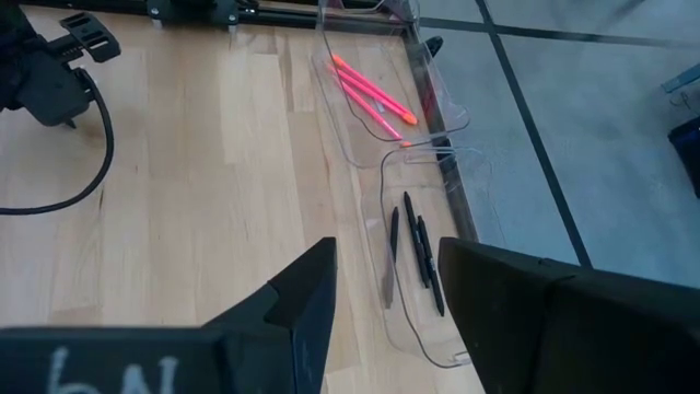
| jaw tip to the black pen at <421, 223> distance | 44.1 centimeters |
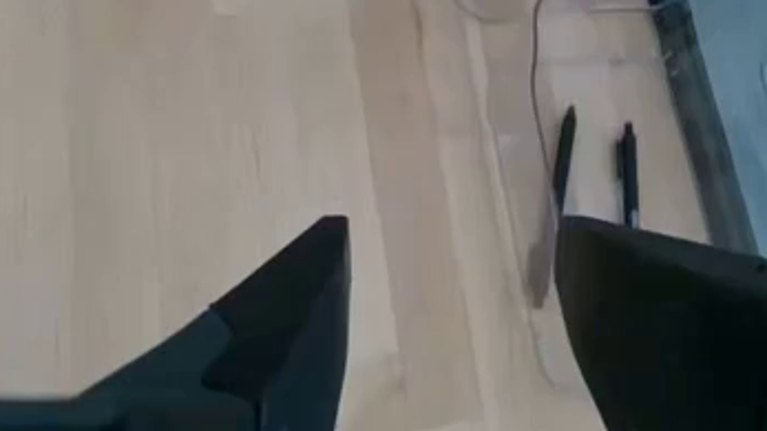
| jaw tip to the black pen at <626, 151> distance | 44.9 centimeters |
